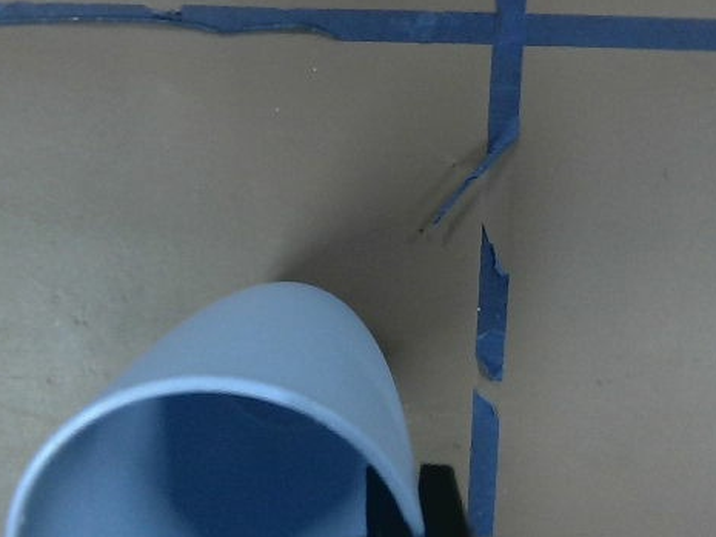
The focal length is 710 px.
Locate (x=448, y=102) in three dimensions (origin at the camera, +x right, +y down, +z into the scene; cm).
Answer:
(3.0, -5.4, 23.1)

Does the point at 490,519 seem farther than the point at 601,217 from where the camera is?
Yes

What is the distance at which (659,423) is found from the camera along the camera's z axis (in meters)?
0.253

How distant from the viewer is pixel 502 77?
0.229m

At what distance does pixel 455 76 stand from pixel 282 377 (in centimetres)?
13.5

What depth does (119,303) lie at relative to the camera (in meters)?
0.249

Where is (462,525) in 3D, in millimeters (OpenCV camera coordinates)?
(19, 47, 132)

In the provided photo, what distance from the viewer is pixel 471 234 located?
240 mm

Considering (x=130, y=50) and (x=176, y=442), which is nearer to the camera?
(x=176, y=442)

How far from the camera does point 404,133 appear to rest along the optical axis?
0.767ft

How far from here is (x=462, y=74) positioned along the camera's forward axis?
0.229m

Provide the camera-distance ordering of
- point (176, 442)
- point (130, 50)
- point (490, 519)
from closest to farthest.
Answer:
point (176, 442)
point (130, 50)
point (490, 519)

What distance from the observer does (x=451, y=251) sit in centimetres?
24.2

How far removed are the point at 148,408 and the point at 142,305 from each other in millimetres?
66

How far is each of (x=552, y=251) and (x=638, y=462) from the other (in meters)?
0.084

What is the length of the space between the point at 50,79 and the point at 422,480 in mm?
177

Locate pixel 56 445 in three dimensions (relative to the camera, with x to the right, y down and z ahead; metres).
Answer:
(-0.056, 0.033, 0.133)

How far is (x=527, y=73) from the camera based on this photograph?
9.01 inches

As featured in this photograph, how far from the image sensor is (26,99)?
0.235 meters

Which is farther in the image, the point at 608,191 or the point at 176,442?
the point at 608,191

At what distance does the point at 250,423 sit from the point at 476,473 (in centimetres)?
8.4

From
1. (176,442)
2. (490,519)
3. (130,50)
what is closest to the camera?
(176,442)

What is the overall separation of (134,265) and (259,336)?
10.5 centimetres
